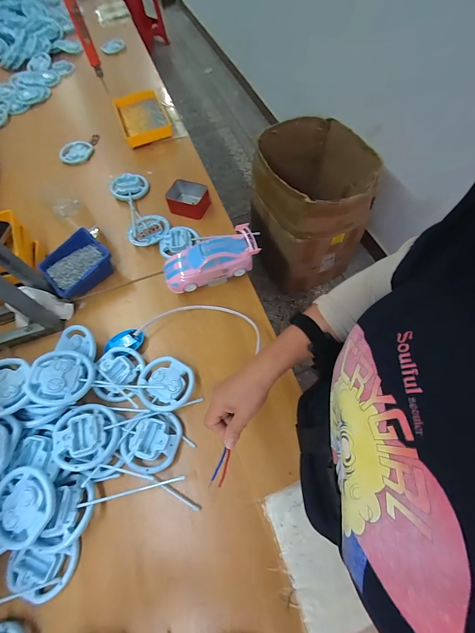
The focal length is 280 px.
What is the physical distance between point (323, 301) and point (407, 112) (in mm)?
710

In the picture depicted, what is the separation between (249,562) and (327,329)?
37.7cm

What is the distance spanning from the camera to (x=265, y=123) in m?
1.372

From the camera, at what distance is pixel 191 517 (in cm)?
46.8

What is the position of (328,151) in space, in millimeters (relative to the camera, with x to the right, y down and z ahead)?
(330, -601, 1032)

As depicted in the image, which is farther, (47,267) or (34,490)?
(47,267)

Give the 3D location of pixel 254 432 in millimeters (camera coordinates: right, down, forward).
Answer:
(30, 208, 510)

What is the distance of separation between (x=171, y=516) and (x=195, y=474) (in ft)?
0.238

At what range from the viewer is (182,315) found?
61.4cm

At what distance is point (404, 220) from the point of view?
3.626ft

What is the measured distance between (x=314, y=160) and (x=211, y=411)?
1.043 metres

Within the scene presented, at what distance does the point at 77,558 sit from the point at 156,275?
20.40 inches

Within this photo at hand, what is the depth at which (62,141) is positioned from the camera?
0.976m

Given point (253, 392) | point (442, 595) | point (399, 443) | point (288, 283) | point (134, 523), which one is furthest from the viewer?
point (288, 283)

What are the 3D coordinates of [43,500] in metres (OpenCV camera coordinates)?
(-0.282, 0.268, 0.413)

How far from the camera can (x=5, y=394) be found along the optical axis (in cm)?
46.3

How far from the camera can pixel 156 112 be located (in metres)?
0.766

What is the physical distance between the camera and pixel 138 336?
0.578 m

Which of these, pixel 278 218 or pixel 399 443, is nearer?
pixel 399 443

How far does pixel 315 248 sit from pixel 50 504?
1.059 m

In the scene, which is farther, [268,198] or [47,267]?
[268,198]

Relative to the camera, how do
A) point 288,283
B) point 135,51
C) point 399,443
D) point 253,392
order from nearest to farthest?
point 399,443
point 253,392
point 135,51
point 288,283

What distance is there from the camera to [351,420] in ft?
0.708
